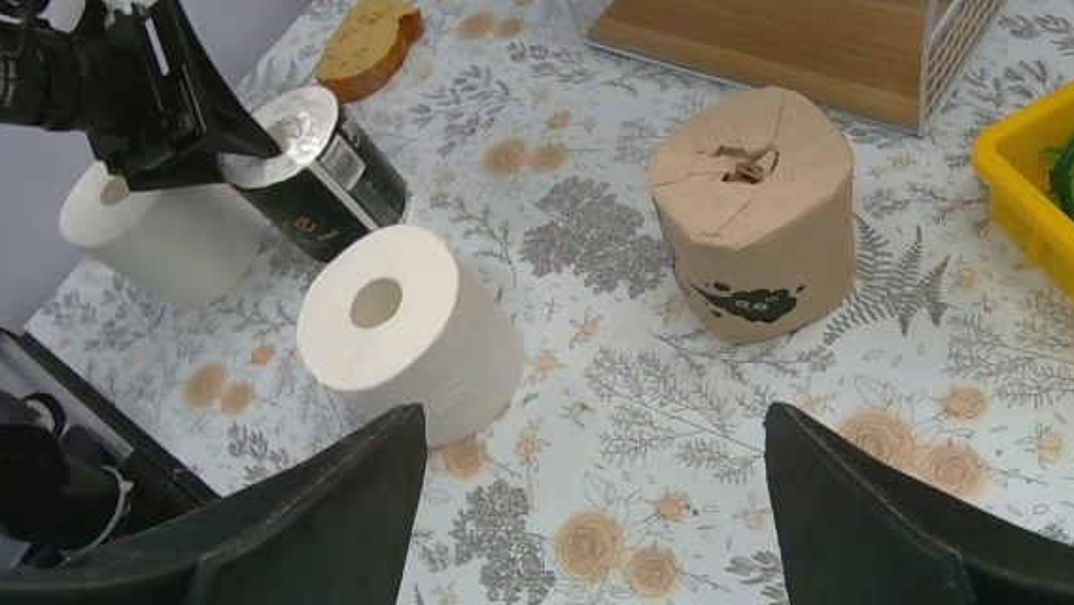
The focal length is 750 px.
Input: A point one quarter of the way from the tan-wrapped roll at (753, 176) toward the white roll at (399, 326) lies on which side of the tan-wrapped roll at (753, 176), left or right?
Output: left
Input: In this photo, which way should my eyes move to go from the white roll at (399, 326) to the tan-wrapped roll at (753, 176), right or left?
Output: right
